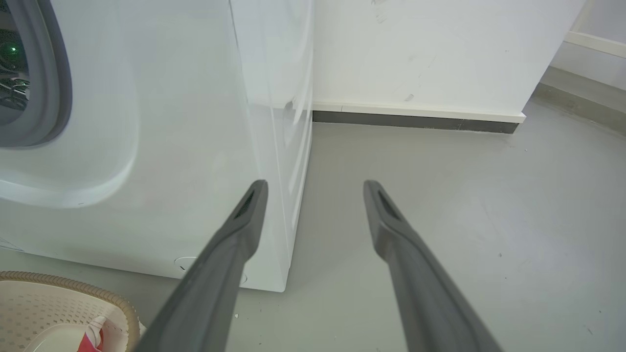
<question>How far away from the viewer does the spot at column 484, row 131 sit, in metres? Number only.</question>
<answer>0.78</answer>
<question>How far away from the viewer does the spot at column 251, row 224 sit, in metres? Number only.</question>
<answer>0.09</answer>
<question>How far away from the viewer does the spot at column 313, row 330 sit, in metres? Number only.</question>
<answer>0.39</answer>
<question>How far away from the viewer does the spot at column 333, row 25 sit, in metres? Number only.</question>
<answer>0.64</answer>
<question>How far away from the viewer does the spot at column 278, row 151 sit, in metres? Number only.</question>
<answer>0.28</answer>
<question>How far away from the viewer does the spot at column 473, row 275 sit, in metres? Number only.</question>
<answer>0.45</answer>
